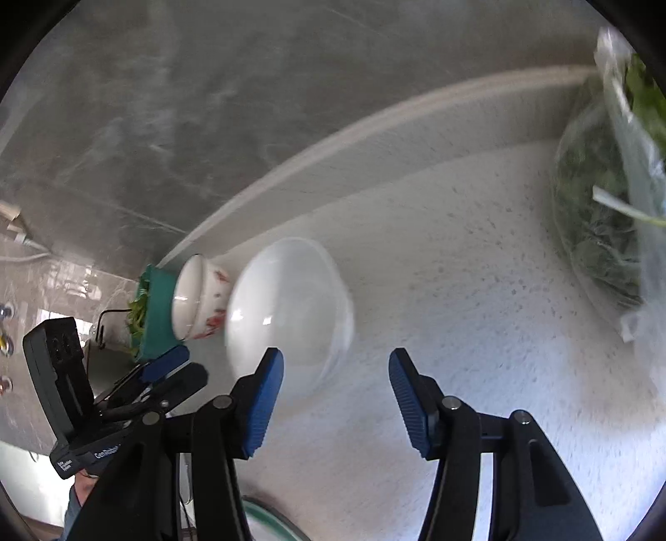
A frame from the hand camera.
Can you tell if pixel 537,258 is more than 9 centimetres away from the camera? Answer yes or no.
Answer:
yes
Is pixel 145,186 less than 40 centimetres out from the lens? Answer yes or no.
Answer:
yes
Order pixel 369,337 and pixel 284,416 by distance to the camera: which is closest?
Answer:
pixel 369,337
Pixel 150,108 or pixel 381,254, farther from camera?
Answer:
pixel 381,254
